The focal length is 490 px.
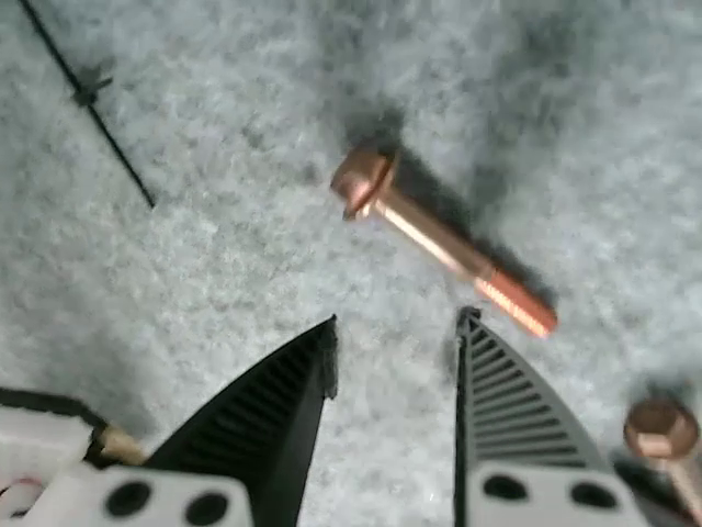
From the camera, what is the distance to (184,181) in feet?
0.466

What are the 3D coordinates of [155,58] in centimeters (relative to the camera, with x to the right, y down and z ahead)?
(-4.8, -5.1, 12.3)

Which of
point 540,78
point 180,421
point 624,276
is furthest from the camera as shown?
point 180,421

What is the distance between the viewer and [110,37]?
0.123 metres

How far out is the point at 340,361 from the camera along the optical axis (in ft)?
0.557

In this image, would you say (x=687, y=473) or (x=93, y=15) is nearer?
(x=93, y=15)

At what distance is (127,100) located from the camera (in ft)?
0.431

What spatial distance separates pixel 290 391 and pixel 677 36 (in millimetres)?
106

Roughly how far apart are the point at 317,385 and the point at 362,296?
0.040m

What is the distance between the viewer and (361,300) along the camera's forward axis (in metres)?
0.152

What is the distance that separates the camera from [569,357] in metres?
0.147

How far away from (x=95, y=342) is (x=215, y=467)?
5.26 inches

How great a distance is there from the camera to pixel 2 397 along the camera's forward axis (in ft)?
0.730

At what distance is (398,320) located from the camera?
153 mm

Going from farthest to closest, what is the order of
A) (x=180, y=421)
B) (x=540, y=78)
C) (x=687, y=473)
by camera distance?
(x=180, y=421)
(x=687, y=473)
(x=540, y=78)

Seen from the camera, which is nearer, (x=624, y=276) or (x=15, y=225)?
(x=624, y=276)

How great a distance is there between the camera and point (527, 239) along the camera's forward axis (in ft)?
0.421

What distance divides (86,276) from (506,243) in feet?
0.461

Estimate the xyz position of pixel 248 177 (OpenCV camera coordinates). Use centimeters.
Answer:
(-2.8, -2.4, 13.6)

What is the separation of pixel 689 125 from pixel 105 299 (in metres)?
0.180

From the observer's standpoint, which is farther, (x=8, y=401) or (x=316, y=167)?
(x=8, y=401)

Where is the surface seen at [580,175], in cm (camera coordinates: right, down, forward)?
(5.4, -2.1, 11.6)
